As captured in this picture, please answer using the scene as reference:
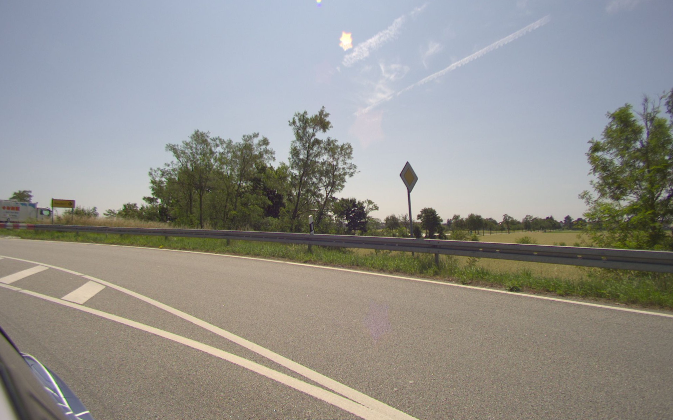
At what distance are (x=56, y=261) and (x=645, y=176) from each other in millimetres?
18655

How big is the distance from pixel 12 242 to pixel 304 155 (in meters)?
15.9

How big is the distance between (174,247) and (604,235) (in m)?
15.9

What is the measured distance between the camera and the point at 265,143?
20.8 meters

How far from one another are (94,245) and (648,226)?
21.3 meters

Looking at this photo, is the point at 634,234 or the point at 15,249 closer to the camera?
the point at 634,234

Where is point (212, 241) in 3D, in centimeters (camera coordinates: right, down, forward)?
(-479, 130, 1412)

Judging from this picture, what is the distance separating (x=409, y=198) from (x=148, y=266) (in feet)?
23.7

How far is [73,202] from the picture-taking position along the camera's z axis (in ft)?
75.2

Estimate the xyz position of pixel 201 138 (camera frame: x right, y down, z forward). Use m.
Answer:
(-10.16, -5.35, 27.27)

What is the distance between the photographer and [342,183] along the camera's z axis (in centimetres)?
2102

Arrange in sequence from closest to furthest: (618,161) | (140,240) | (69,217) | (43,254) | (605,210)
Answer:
(605,210) < (618,161) < (43,254) < (140,240) < (69,217)

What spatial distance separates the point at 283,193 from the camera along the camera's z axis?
72.0 ft

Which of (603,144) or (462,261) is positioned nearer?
(462,261)

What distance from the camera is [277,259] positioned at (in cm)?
1033

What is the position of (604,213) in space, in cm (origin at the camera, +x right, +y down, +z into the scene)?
(881, 14, 1127)

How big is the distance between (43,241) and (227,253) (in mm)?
13866

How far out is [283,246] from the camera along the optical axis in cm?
1184

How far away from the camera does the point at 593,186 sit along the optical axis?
1427 centimetres

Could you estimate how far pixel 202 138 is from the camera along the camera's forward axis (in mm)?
26508

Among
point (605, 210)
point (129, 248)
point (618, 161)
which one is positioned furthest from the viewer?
point (129, 248)

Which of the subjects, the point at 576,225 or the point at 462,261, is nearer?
the point at 462,261

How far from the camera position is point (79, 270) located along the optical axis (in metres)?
9.16
